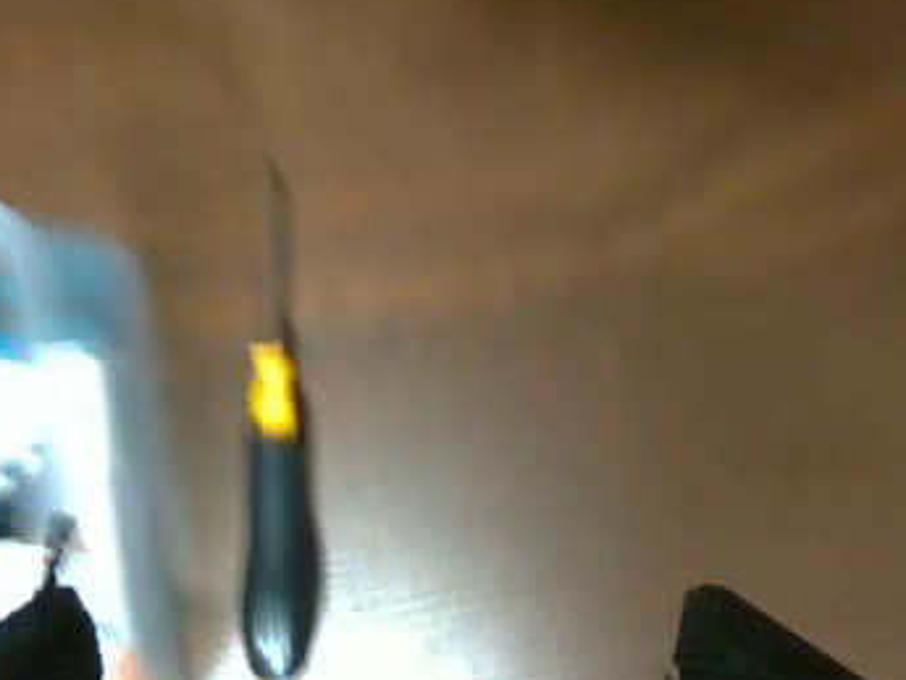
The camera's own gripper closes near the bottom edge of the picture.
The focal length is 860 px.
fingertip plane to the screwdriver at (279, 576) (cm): 13
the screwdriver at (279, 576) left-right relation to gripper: left
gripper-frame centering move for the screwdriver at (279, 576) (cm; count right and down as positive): [-3, 10]
